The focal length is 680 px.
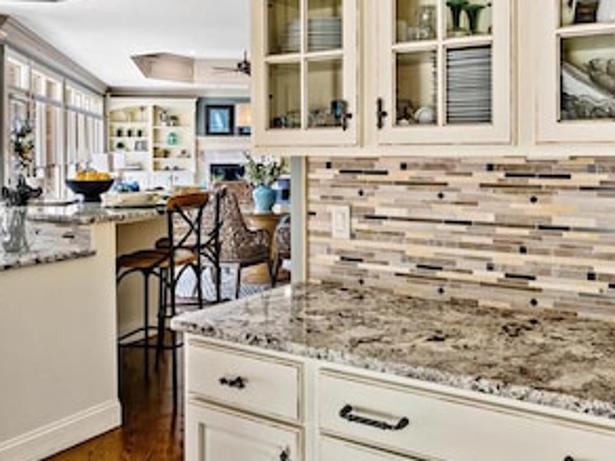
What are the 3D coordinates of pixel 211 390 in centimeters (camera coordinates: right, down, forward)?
(-25, 42, 191)

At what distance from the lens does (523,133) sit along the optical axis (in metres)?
1.66

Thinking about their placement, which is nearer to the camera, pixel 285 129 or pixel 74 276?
pixel 285 129

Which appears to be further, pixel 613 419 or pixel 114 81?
pixel 114 81

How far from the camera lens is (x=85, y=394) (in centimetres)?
343

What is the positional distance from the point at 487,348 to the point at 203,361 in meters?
0.76

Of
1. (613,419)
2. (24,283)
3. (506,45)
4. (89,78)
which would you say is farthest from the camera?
(89,78)

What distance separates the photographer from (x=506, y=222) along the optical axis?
6.54 ft

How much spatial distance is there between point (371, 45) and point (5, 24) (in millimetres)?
5385

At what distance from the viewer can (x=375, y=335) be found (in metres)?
1.77

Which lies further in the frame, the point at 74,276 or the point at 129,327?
the point at 129,327

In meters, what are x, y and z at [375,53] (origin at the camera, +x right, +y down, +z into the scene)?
(0.19, -0.50, 1.86)

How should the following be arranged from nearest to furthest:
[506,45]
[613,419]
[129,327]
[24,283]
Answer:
[613,419] < [506,45] < [24,283] < [129,327]

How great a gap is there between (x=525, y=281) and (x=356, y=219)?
1.94ft

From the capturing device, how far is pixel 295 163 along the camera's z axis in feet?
7.73

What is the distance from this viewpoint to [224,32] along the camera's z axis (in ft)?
23.9

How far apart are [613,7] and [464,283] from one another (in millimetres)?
911

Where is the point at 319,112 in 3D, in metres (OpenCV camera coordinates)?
(0.04, -0.36, 2.01)

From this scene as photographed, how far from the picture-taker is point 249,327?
187cm

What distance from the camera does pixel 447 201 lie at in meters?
2.09

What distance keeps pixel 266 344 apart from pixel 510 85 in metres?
0.90

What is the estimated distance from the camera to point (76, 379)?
11.1 ft

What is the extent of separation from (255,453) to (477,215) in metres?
0.91
